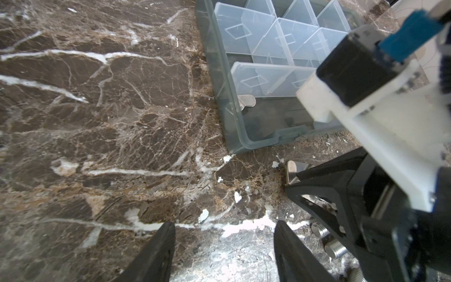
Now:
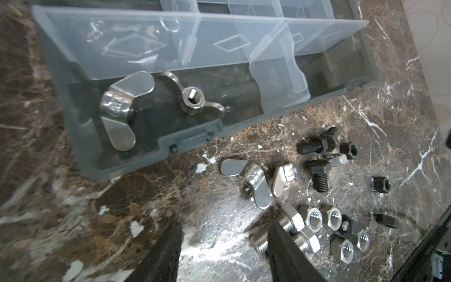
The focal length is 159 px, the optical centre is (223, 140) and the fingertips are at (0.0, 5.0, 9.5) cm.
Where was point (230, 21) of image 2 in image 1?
[308, 71]
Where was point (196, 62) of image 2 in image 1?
[274, 93]
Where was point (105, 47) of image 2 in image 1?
[241, 81]
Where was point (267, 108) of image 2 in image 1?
[319, 128]
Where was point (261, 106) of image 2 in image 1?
[313, 127]
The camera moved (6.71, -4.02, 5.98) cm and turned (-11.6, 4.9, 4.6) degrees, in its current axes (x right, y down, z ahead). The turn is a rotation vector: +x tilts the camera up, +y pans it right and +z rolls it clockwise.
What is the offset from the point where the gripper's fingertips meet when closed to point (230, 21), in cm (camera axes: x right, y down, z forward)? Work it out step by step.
Same point in image 1: (308, 71)
Lens distortion: small
Without the rotation = (308, 71) rotated by (11.6, -4.9, -4.6) degrees = (293, 26)
Disparity in x = 293 - 230 = 63 px
Pixels from centre = 293 - 223 = 70 px
Depth = (focal length * move right - pixels from centre * move ahead) / disparity = (159 * 6.71 - 70 * 5.98) / 63 = (1066.89 - 418.6) / 63 = 648.29 / 63 = 10.3 cm
Right of the camera: about 0.5 cm
Down from the camera: about -7.2 cm
Offset = (right, down, depth) - fingertips = (0.5, -7.2, 10.3) - (0.0, 5.0, 9.5) = (0.5, -12.2, 0.8) cm
Would the fingertips close on that exact spot? no
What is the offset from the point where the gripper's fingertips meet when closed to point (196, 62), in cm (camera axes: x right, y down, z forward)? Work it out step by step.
Same point in image 1: (274, 93)
Lens distortion: small
Without the rotation = (274, 93) rotated by (11.6, -4.9, -4.6) degrees = (258, 53)
Disparity in x = 258 - 196 = 62 px
Pixels from centre = 258 - 223 = 35 px
Depth = (focal length * move right - pixels from centre * move ahead) / disparity = (159 * 6.71 - 35 * 5.98) / 62 = (1066.89 - 209.3) / 62 = 857.59 / 62 = 13.8 cm
Right of the camera: about -2.4 cm
Down from the camera: about -6.4 cm
Offset = (right, down, depth) - fingertips = (-2.4, -6.4, 13.8) - (0.0, 5.0, 9.5) = (-2.4, -11.4, 4.3) cm
Would the fingertips close on that exact spot? no
